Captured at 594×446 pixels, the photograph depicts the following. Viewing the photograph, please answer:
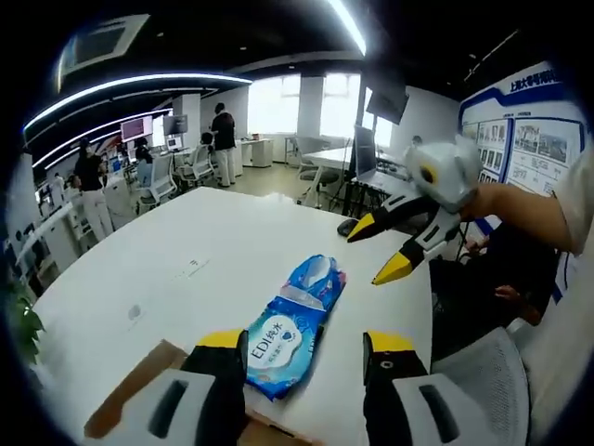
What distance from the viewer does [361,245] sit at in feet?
1.897

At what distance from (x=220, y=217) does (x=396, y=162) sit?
5.185 feet

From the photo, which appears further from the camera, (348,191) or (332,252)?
(348,191)

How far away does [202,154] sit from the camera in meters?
2.422

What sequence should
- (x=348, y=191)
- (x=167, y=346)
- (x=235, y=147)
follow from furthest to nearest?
(x=235, y=147), (x=348, y=191), (x=167, y=346)

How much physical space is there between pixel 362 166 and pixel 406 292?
2.064 ft

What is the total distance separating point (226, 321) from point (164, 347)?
0.451ft

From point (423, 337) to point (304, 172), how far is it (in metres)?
2.410

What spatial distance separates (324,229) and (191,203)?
2.108 feet

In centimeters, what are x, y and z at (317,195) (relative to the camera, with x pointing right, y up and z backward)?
(15.8, 67.2, -277.6)

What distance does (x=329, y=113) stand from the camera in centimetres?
365.0

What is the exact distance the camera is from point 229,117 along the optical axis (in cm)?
259.1

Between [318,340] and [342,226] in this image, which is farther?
[342,226]

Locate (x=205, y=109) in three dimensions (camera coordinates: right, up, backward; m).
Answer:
(-3.051, 3.998, -4.293)

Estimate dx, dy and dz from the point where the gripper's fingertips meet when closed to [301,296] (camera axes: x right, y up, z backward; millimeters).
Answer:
(-8, -50, -225)

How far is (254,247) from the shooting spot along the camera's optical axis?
54.1 cm

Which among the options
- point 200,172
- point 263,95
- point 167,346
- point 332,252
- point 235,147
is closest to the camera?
point 167,346

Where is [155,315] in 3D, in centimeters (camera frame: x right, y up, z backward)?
(-32.9, -15.9, -30.9)

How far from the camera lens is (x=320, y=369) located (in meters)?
0.270

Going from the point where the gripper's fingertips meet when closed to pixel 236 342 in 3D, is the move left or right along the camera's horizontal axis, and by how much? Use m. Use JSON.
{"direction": "left", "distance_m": 0.032}

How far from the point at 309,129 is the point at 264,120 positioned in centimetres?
126.7

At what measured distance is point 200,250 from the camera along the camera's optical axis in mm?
510

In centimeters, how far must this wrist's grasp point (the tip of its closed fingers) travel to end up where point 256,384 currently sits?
16.9

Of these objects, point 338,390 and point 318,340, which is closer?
point 338,390

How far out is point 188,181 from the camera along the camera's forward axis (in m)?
2.555

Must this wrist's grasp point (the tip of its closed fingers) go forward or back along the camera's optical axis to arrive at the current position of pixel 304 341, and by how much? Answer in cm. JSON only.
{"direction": "forward", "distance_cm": 15.3}

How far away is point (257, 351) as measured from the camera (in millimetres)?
255
